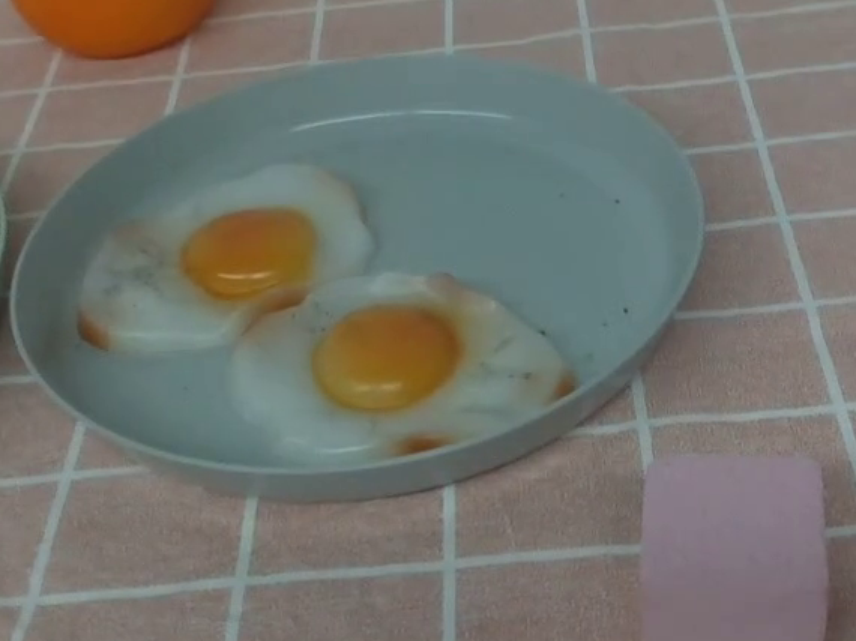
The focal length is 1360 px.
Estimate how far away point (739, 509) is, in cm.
26.7
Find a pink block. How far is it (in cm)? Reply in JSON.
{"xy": [733, 509], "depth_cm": 26.7}
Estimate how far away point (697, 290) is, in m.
0.365
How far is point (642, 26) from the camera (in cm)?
47.2
